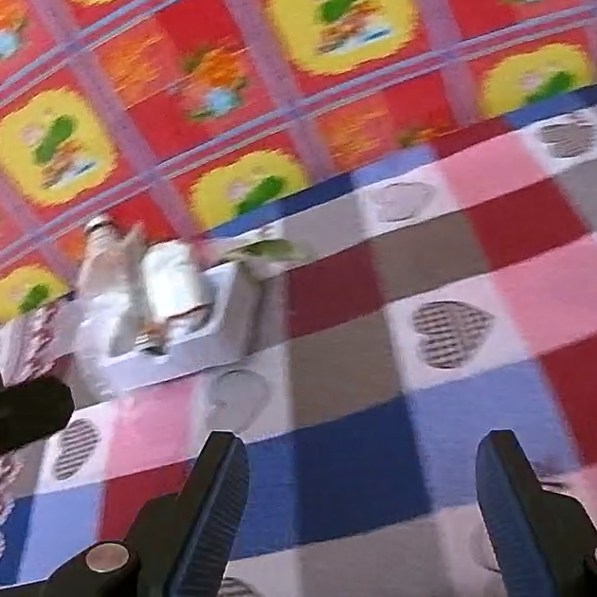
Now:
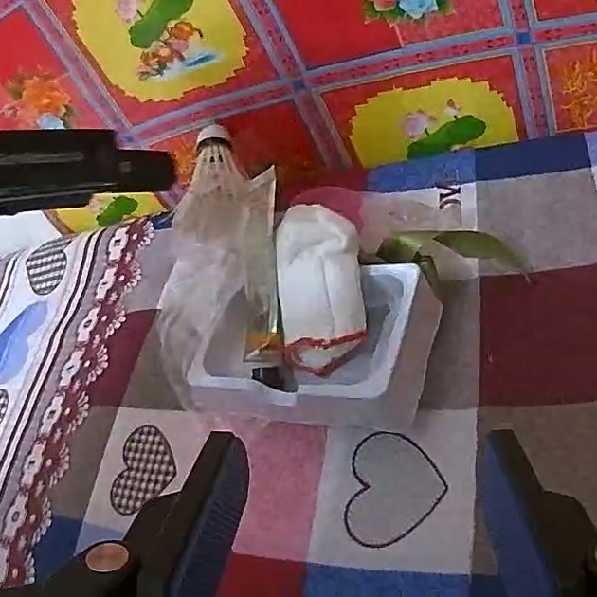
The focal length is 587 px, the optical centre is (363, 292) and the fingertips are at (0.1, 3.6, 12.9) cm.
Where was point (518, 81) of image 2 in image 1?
[299, 144]
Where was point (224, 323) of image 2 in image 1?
[117, 332]
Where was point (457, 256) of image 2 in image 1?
[267, 262]
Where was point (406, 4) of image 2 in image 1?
[213, 106]
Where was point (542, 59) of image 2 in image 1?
[312, 124]
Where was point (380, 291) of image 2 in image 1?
[212, 281]
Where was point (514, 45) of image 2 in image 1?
[290, 120]
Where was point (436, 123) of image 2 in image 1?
[250, 186]
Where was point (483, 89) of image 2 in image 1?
[277, 155]
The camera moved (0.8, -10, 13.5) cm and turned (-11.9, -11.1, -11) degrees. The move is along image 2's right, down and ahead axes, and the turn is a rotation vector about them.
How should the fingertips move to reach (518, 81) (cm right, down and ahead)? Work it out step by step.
Match in image 1: (299, 144)
Lens distortion: too large to triangulate
Estimated depth ~ 32.0 cm
Right of the camera ~ 9.1 cm
Down from the camera ~ -12.4 cm
From the fingertips = (right, down, depth) - fingertips = (9.1, -12.4, 32.0) - (0.1, 3.6, 12.9) = (9.0, -16.0, 19.1) cm
Between the fingers? no
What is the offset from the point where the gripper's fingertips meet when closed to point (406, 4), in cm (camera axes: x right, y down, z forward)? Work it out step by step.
Match in image 1: (213, 106)
Lens distortion: too large to triangulate
Estimated depth ~ 29.4 cm
Right of the camera ~ 2.3 cm
Down from the camera ~ -15.9 cm
From the fingertips = (right, down, depth) - fingertips = (2.3, -15.9, 29.4) - (0.1, 3.6, 12.9) = (2.2, -19.5, 16.5) cm
Between the fingers? no
